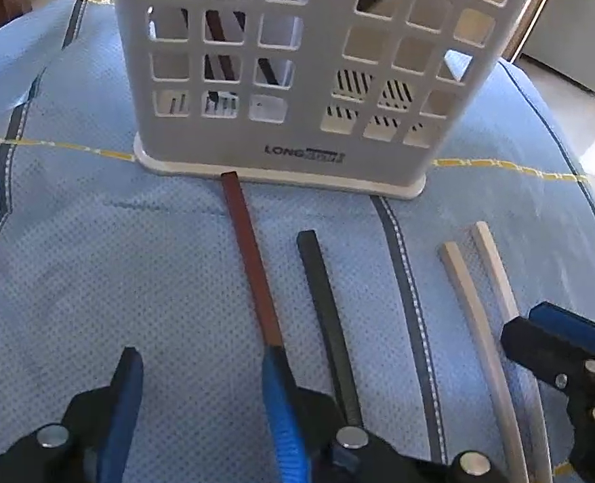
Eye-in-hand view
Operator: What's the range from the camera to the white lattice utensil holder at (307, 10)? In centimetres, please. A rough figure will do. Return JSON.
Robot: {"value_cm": 12}
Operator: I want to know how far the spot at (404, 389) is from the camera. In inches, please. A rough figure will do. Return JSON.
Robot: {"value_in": 6}
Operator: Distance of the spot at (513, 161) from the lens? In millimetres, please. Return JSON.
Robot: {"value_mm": 228}
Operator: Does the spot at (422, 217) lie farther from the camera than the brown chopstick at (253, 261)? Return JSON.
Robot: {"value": true}
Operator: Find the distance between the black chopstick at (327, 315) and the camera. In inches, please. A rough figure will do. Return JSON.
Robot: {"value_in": 6}
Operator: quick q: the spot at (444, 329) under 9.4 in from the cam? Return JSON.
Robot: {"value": true}
